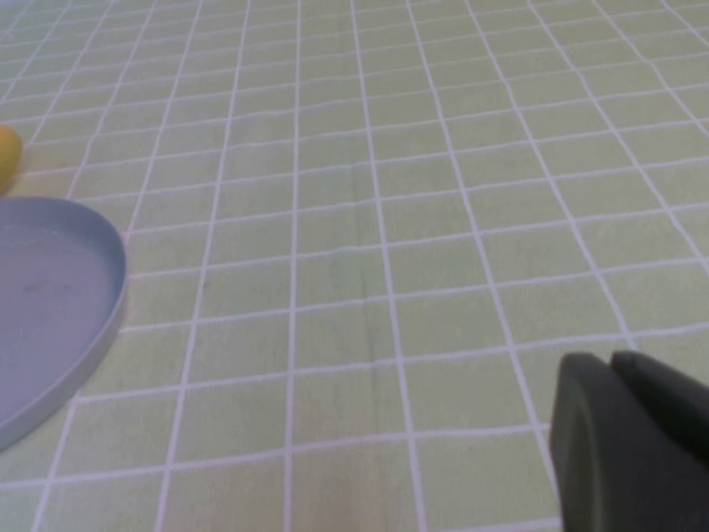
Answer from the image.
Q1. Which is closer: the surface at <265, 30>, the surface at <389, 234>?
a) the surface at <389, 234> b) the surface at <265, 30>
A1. a)

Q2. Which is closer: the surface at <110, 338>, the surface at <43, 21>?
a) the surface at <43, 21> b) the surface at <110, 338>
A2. b)

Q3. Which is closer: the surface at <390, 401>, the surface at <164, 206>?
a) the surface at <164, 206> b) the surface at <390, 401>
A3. b)

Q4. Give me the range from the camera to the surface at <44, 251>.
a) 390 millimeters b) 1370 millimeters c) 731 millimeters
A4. a)

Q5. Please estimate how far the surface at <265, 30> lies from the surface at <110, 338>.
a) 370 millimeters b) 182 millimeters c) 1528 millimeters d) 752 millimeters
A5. a)

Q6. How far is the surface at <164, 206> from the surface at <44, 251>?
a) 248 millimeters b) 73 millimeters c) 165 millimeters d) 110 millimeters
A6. b)

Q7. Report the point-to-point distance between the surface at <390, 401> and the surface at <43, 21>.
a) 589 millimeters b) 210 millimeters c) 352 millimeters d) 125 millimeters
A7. a)

